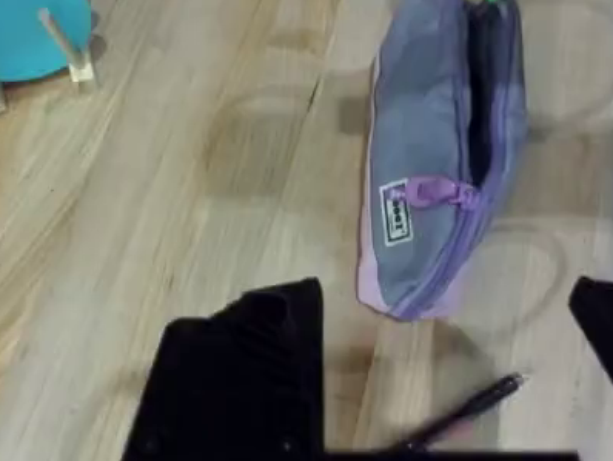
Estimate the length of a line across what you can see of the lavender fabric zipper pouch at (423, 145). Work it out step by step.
True size ≈ 9.4 cm
Edge pixels: (369, 141), (518, 154)
Size in pixels = sqrt((518 - 369)^2 + (154 - 141)^2) = 150 px
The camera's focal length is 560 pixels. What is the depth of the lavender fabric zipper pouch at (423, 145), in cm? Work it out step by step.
Depth = focal length * true size / size in pixels = 560 * 9.4 / 150 = 35.1 cm
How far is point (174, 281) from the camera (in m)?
0.382
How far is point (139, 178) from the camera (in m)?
0.400
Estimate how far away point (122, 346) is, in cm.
36.9
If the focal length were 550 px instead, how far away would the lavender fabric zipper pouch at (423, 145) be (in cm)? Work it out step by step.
Depth = focal length * true size / size in pixels = 550 * 9.4 / 150 = 34.5 cm
